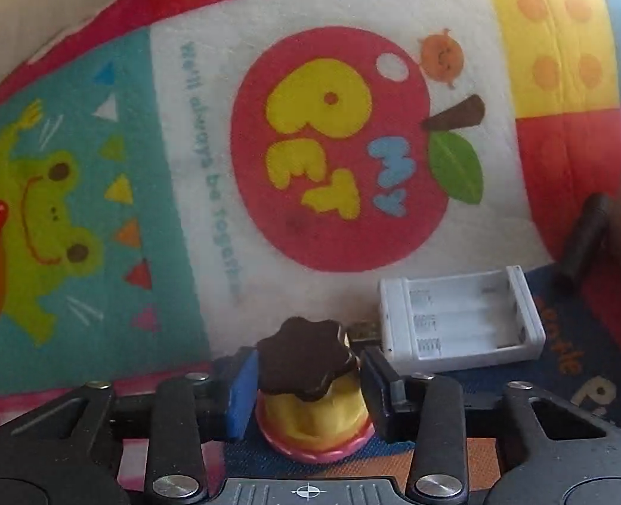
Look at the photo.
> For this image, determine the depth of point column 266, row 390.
0.162 m.
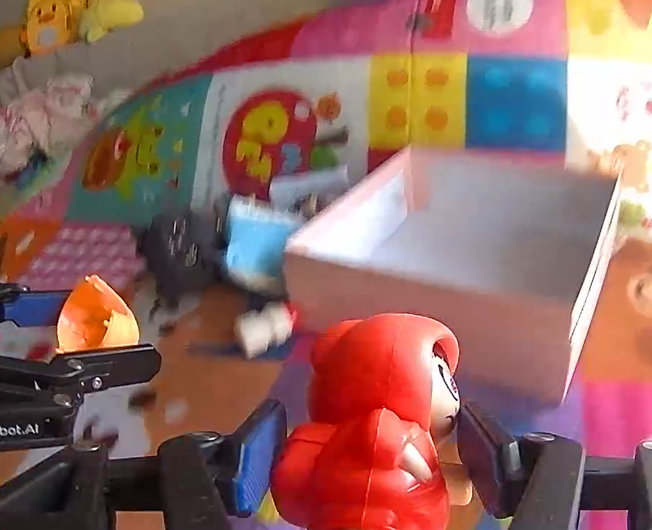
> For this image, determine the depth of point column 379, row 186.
0.462 m.
